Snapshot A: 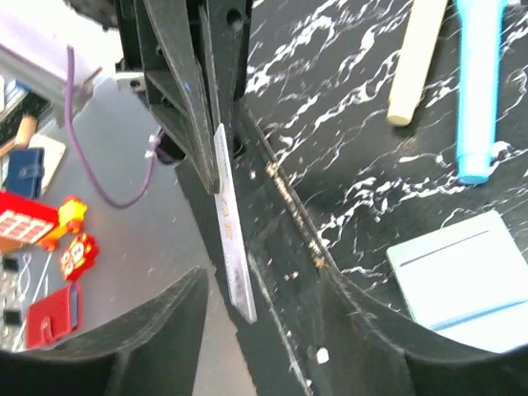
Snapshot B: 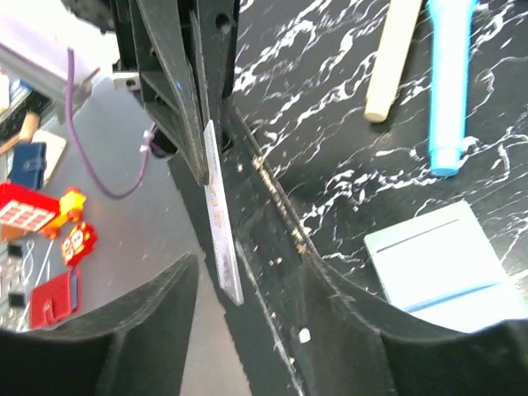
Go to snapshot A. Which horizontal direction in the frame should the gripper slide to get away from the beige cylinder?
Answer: left
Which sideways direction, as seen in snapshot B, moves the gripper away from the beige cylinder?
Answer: left
